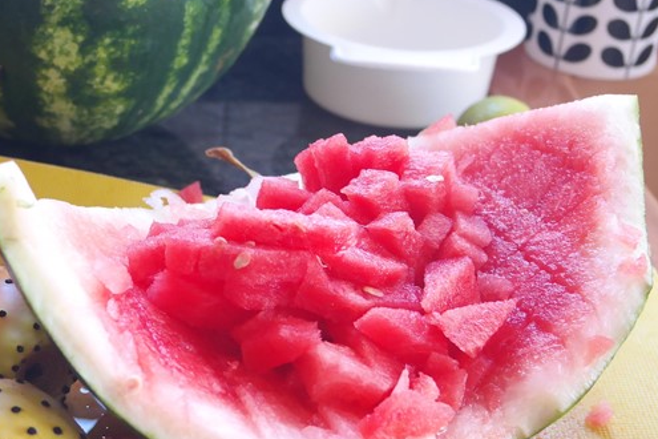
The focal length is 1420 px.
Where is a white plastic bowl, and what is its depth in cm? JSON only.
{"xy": [399, 48], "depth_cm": 89.4}
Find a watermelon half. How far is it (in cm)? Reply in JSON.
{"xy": [355, 298], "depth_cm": 53.9}
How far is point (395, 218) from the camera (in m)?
0.56
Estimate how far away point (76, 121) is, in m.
0.73
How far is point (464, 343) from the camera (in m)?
0.53
